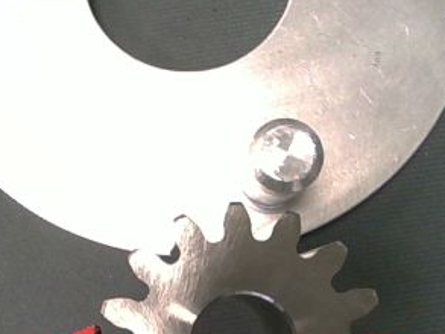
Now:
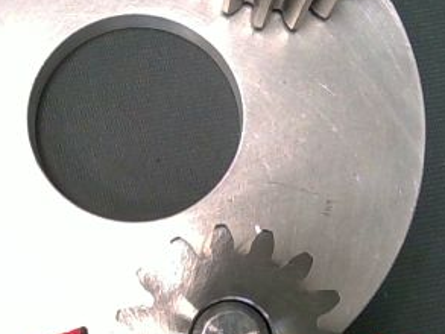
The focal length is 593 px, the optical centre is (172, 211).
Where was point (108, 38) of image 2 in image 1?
out of view
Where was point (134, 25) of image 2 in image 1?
out of view
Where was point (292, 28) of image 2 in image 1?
out of view
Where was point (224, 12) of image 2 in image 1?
out of view
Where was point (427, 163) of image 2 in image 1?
out of view
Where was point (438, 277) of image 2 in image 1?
out of view
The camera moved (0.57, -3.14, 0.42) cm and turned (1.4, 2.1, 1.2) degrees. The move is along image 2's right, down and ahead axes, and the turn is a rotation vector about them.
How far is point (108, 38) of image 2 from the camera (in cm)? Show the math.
Match in image 1: out of view, so can't triangulate
Depth ≈ 14.7 cm
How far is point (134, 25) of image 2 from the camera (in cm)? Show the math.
Match in image 1: out of view, so can't triangulate
Depth ≈ 14.6 cm
